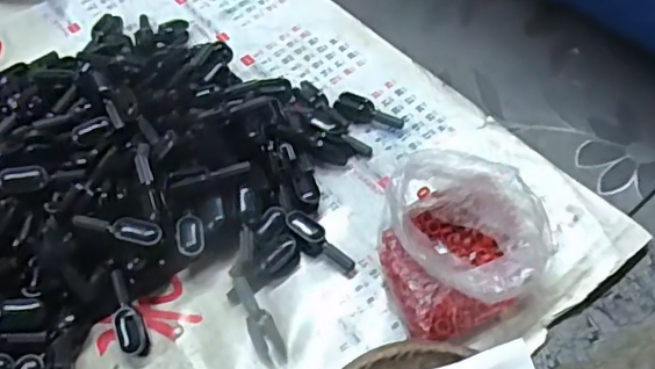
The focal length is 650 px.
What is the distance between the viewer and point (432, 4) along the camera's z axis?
44.2 cm

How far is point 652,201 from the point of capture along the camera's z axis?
1.120 feet

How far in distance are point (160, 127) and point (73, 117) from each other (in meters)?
0.06

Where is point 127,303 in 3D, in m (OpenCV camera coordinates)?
(-0.098, 0.058, 0.318)

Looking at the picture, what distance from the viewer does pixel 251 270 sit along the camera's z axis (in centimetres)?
32.8

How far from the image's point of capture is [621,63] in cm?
39.7

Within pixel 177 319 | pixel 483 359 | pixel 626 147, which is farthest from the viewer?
pixel 626 147

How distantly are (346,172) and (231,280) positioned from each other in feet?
0.29

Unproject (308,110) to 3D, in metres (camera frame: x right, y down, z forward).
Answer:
(-0.011, -0.044, 0.387)

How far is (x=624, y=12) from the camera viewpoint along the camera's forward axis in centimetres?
38.7

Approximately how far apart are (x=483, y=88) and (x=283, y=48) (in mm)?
132

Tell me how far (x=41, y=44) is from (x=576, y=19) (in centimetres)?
35.9

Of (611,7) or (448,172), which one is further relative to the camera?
(611,7)

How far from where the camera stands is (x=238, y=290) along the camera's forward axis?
1.053ft

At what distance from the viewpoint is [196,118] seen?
1.155ft

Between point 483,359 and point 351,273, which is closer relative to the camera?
point 483,359

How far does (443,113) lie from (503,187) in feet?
0.27

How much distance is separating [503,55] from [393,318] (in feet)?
0.64

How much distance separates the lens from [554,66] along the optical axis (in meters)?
0.40

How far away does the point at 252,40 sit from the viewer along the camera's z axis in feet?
1.43

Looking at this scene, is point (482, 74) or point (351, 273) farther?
point (482, 74)

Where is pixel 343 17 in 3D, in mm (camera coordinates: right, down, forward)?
(11, -113, 437)

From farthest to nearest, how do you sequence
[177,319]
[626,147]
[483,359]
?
[626,147] > [177,319] > [483,359]
